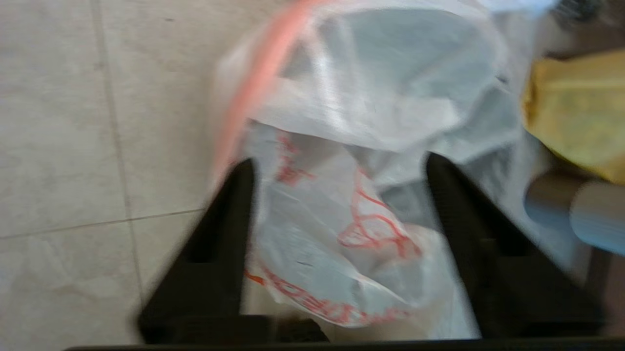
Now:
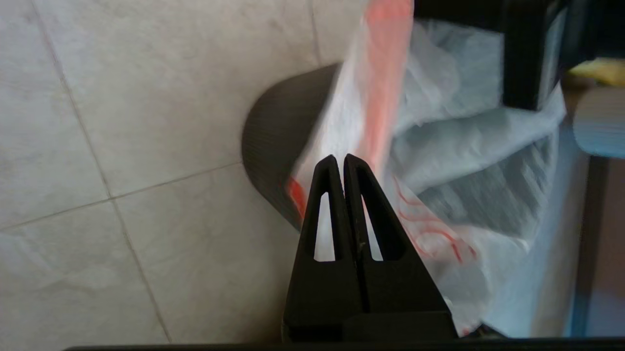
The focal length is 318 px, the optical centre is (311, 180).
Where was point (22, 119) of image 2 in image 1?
[73, 144]
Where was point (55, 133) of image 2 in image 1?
[96, 159]
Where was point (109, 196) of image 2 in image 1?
[128, 217]
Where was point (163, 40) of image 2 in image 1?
[201, 93]
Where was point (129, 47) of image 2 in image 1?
[171, 96]
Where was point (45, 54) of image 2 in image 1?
[103, 96]
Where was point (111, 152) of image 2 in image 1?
[138, 180]
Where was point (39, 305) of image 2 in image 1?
[47, 304]
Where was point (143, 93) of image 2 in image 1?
[175, 135]
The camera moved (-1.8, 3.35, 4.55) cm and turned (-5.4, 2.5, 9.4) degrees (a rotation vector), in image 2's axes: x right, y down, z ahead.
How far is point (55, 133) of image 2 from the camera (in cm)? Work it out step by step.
In image 1: (96, 159)
Lens distortion: small
With the camera's turn undone = (96, 159) rotated by (5.4, -2.5, -9.4) degrees = (71, 166)
Shift in y = 166 - 133 = 33 px
Pixels from centre = 166 - 180 = -14 px
Depth = (focal length * move down - pixels from centre * move ahead) / shift = (318 * 3.35 - (-14) * 4.55) / 33 = (1065.3 - (-63.7)) / 33 = 1129 / 33 = 34.2 cm
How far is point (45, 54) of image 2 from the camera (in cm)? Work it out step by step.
In image 1: (103, 96)
Lens distortion: small
With the camera's turn undone = (103, 96) rotated by (5.4, -2.5, -9.4) degrees = (63, 99)
Shift in y = 99 - 54 = 45 px
Pixels from centre = 99 - 180 = -81 px
Depth = (focal length * move down - pixels from centre * move ahead) / shift = (318 * 3.35 - (-81) * 4.55) / 45 = (1065.3 - (-368.55)) / 45 = 1433.85 / 45 = 31.9 cm
